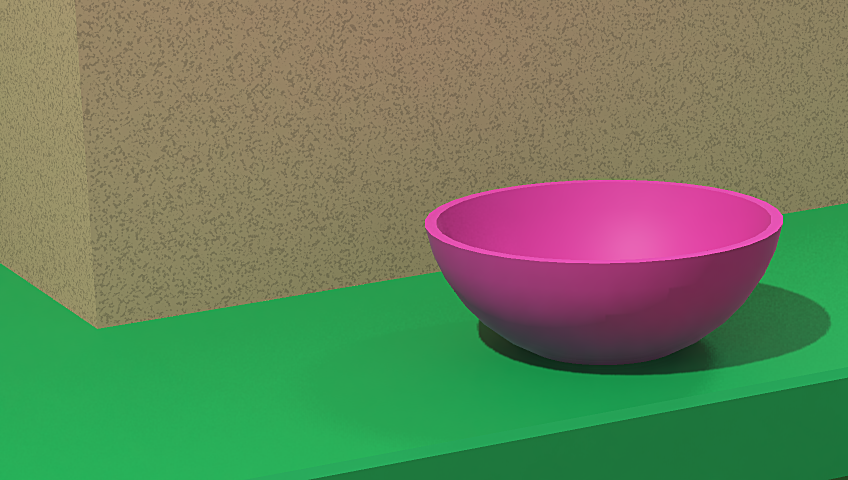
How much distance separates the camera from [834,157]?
2.295 feet

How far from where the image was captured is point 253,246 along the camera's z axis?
0.60 meters

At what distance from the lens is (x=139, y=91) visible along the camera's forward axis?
1.899 ft

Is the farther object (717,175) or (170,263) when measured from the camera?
(717,175)

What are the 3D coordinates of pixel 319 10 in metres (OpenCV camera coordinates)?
(-0.029, -0.065, 0.600)

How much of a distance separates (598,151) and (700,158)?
0.04m

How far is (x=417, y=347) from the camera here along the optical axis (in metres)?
0.56

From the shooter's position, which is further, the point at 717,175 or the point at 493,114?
the point at 717,175

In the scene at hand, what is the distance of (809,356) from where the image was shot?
0.54 metres

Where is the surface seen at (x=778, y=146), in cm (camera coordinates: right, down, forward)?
(11.4, -3.0, 68.8)

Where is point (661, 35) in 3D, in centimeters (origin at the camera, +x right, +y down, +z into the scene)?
(7.3, -6.3, 65.7)

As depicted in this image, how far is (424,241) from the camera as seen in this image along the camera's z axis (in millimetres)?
631

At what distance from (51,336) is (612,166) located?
0.603 feet

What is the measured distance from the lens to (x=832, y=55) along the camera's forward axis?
691 millimetres

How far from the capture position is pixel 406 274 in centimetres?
63.1

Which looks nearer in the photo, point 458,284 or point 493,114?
point 458,284

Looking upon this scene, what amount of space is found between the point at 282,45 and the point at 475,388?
127mm

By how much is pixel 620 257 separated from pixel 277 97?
0.11 meters

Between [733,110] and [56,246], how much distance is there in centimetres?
21.8

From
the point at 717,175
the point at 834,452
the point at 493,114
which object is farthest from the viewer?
the point at 717,175

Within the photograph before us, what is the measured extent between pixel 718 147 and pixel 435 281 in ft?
0.37

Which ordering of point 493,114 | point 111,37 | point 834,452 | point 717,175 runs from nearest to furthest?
point 834,452 → point 111,37 → point 493,114 → point 717,175

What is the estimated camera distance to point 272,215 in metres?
0.61
